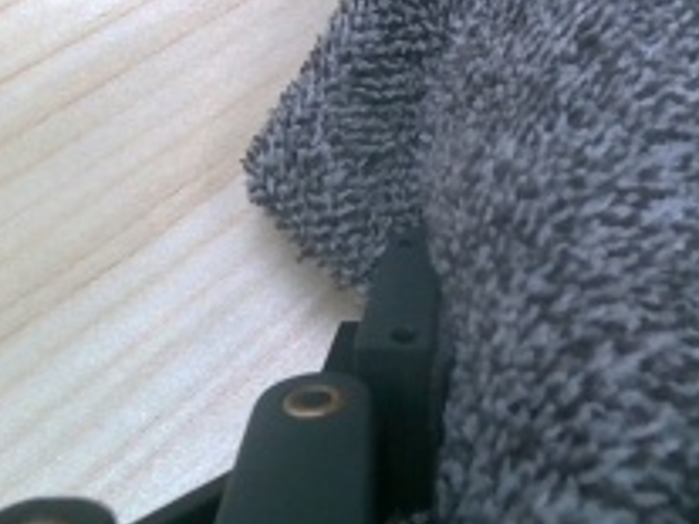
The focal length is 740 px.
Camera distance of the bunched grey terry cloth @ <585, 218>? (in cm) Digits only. 6.4
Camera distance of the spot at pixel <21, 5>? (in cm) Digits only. 14.3
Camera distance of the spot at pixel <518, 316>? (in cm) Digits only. 6.5
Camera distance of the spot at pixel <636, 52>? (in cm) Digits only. 6.7
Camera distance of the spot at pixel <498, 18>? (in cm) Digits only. 8.0
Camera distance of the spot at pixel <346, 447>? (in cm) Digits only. 6.6
